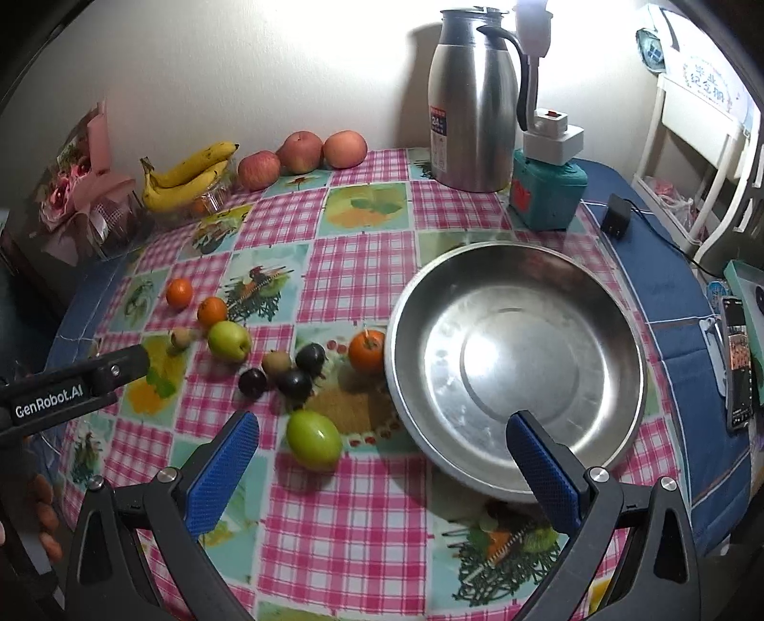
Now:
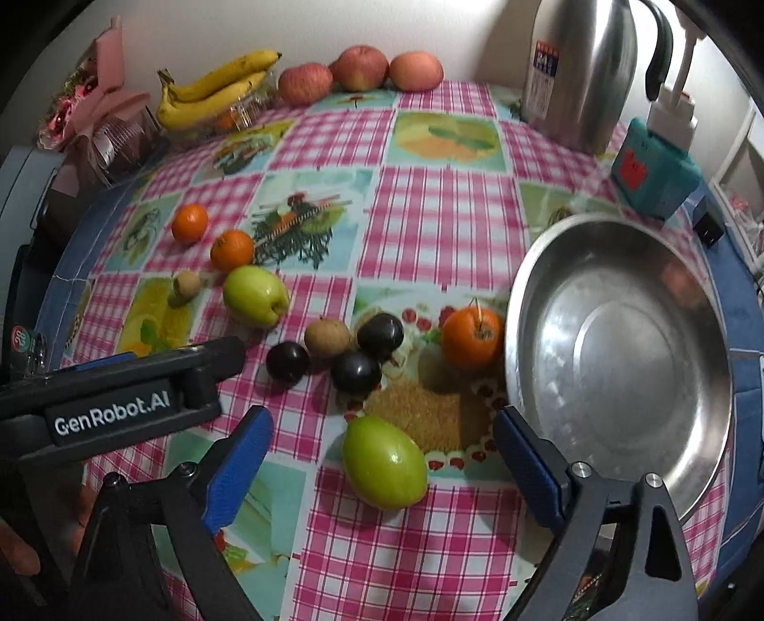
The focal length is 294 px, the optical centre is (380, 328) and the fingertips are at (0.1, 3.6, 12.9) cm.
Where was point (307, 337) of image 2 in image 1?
[263, 364]
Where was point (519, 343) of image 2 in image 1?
[398, 348]
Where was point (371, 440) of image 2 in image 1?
[304, 424]
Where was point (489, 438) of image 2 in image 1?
[393, 421]
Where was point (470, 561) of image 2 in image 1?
[390, 515]
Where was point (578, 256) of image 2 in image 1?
[460, 280]
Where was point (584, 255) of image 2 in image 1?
[466, 278]
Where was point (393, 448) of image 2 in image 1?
[318, 427]
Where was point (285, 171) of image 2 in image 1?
[247, 250]
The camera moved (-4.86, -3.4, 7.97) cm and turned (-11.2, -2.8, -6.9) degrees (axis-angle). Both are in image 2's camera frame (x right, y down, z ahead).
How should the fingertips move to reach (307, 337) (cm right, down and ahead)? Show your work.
Match in image 1: (263, 364)
Lens distortion: small
Corrected for the turn = (263, 364) rotated by (11.2, 2.8, 6.9) degrees = (279, 293)
Parallax in y = 293 - 337 = -44 px
Pixels from centre = 293 - 328 = -35 px
Depth = (focal length * move down - pixels from centre * move ahead) / parallax = (294 * (-3.4) - (-35) * 7.97) / (-44) = (-999.6 - (-278.95)) / (-44) = -720.65 / (-44) = 16.4 cm
Right of the camera = (x - centre x) * depth / focal length = (307 - 380) * 16.4 / 294 = -4.1 cm
Down from the camera = (y - centre y) * depth / focal length = (337 - 328) * 16.4 / 294 = 0.5 cm
From the fingertips = (right, down, depth) - fingertips = (-4.1, 0.5, 16.4) - (0.1, 3.6, 12.9) = (-4.2, -3.1, 3.5) cm
Between the fingers? no
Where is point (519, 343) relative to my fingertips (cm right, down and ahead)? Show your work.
Match in image 1: (398, 348)
Lens distortion: too large to triangulate
Estimated depth ~ 14.2 cm
Right of the camera ~ 7.3 cm
Down from the camera ~ 0.8 cm
From the fingertips = (right, down, depth) - fingertips = (7.3, 0.8, 14.2) - (0.1, 3.6, 12.9) = (7.2, -2.8, 1.3) cm
Between the fingers? no
